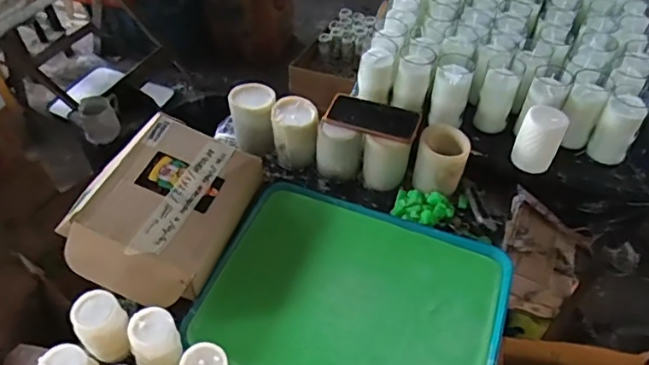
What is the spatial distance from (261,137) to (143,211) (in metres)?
0.277

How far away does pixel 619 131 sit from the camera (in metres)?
0.919

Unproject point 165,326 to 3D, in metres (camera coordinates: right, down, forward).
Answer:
(-0.206, 0.186, 0.686)

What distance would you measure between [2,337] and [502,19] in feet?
4.461

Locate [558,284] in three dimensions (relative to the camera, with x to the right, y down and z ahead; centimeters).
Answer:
(53.1, 23.1, 119.9)

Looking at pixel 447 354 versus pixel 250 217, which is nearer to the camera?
pixel 447 354

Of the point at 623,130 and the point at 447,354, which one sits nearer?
the point at 447,354

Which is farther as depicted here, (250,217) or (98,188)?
(250,217)

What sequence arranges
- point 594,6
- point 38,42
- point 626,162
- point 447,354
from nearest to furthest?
point 447,354 → point 626,162 → point 594,6 → point 38,42

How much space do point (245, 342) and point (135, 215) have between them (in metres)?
0.250

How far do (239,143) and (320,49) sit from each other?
90.6 cm

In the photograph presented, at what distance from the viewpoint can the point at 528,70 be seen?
953 millimetres

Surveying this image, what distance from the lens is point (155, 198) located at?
0.816 m

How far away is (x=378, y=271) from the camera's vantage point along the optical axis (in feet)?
2.739

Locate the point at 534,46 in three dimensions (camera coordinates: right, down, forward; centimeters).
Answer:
(39.9, -25.9, 100.9)

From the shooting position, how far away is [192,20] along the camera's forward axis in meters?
2.047

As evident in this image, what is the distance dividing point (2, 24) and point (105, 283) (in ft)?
3.009

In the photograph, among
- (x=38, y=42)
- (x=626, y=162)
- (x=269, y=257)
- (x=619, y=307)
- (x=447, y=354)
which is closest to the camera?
(x=447, y=354)

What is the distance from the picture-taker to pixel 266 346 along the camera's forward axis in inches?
29.55

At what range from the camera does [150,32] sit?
6.598ft

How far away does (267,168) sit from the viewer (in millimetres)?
986

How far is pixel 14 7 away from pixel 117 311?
107.2 centimetres

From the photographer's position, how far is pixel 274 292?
2.639ft
